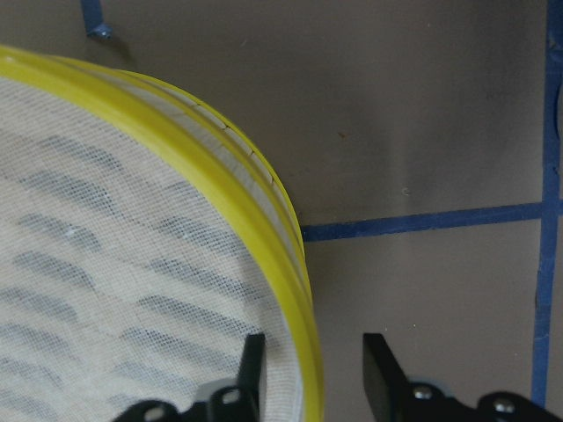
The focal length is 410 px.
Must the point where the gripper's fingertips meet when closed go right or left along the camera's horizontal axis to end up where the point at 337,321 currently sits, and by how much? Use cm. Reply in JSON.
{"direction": "right", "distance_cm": 2.2}

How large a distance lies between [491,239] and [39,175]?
0.765 feet

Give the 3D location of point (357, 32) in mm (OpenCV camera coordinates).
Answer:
(39, -94, 215)

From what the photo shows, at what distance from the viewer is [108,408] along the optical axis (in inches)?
6.63

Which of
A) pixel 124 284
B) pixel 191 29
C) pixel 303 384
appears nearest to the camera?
pixel 303 384

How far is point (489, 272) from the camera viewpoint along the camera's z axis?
247 mm

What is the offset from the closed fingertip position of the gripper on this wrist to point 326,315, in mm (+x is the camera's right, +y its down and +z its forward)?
(15, 7, 93)

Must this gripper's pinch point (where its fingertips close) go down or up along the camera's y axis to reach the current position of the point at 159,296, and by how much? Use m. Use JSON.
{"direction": "up", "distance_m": 0.025}

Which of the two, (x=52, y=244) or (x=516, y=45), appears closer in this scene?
(x=52, y=244)

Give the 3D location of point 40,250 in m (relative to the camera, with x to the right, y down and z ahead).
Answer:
(-0.091, 0.015, 0.152)

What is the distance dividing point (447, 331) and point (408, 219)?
0.257 ft

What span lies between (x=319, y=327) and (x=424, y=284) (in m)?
0.069

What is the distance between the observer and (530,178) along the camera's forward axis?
0.767 feet

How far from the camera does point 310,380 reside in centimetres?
13.0

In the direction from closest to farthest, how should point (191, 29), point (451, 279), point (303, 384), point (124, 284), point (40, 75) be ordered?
point (40, 75)
point (303, 384)
point (124, 284)
point (191, 29)
point (451, 279)

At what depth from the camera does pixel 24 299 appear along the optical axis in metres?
0.157

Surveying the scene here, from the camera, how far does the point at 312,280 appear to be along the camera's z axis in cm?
24.8

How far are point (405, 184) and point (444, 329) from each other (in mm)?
97

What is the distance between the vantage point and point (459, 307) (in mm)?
252

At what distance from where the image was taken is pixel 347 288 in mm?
249

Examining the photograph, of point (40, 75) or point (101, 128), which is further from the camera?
point (101, 128)

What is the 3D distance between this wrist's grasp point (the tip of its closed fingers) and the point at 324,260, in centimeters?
9.0

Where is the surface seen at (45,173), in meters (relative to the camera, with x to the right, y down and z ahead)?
(-0.084, -0.013, 0.144)

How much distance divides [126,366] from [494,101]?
225 mm

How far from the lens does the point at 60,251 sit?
0.153 m

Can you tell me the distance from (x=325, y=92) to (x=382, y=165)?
5.2 cm

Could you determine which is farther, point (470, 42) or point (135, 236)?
point (470, 42)
